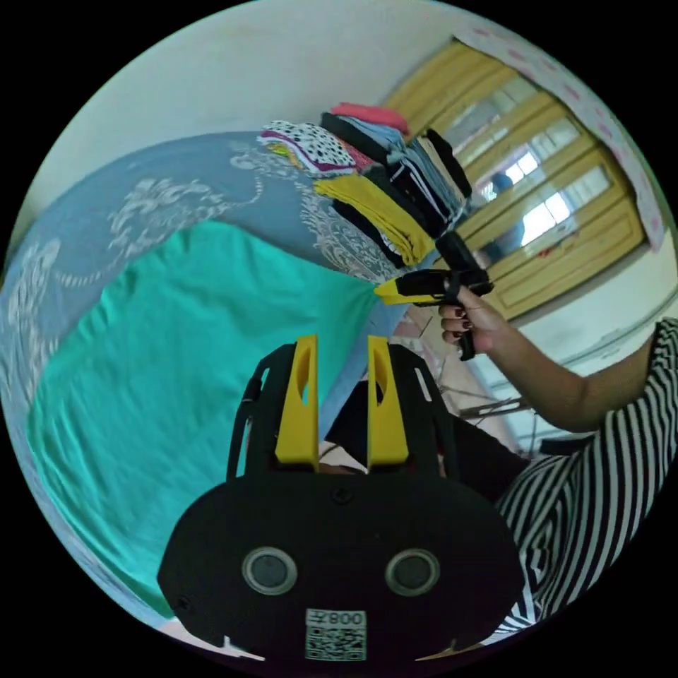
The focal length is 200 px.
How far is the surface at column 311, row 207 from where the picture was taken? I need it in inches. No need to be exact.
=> 19
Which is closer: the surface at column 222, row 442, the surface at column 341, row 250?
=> surface at column 222, row 442
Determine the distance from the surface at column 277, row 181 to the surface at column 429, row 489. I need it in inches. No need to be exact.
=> 29
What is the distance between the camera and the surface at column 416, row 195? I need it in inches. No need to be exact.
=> 28
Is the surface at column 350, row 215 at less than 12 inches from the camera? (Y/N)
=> N
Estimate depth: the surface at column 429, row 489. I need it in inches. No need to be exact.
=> 2
